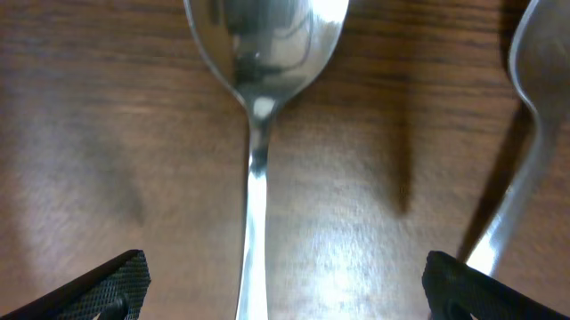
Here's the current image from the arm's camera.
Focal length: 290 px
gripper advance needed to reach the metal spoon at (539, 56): 14 mm
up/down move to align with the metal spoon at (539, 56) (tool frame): up 64 mm
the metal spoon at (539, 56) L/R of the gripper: right
